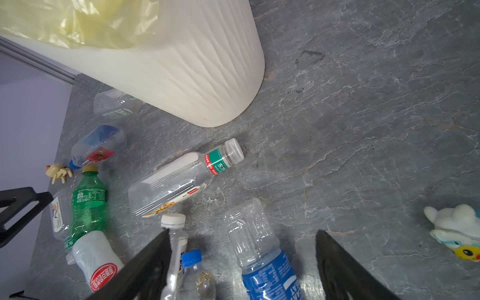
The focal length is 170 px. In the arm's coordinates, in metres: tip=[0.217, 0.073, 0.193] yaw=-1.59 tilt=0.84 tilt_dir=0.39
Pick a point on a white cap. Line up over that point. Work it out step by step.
White cap: pixel (172, 220)
Spot straight below the gripper: (289, 213)
Gap right in the image ≈ -0.179 m
Gap up in the image ≈ -0.011 m
Image right, in the arm's axes = (cos(yaw), sin(yaw)) = (cos(-1.59), sin(-1.59)) = (-0.019, -1.000)
Image up, in the arm's axes = (-sin(yaw), cos(yaw)) = (1.000, -0.019)
Move = gap right × image right + gap up × image up = -0.179 × (-0.019, -1.000) + (-0.011) × (1.000, -0.019) = (-0.008, 0.179) m
Goal = tip + move = (0.217, 0.073) + (-0.008, 0.179) = (0.209, 0.252) m
Length of the move = √((-0.008)² + 0.179²) = 0.179 m
Lined up before the move (within 0.02 m)? 0.179 ≥ 0.02, so no
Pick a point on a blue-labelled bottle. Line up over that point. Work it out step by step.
Blue-labelled bottle: pixel (269, 277)
Spot straight below the gripper: (289, 213)
Gap right in the image ≈ -0.021 m
Gap up in the image ≈ -0.062 m
Image right, in the arm's axes = (cos(yaw), sin(yaw)) = (cos(-1.59), sin(-1.59)) = (-0.019, -1.000)
Image up, in the arm's axes = (-sin(yaw), cos(yaw)) = (1.000, -0.019)
Move = gap right × image right + gap up × image up = -0.021 × (-0.019, -1.000) + (-0.062) × (1.000, -0.019) = (-0.062, 0.022) m
Goal = tip + move = (0.217, 0.073) + (-0.062, 0.022) = (0.155, 0.095) m
Length of the move = √((-0.062)² + 0.022²) = 0.066 m
Lined up before the move (within 0.02 m)? 0.066 ≥ 0.02, so no
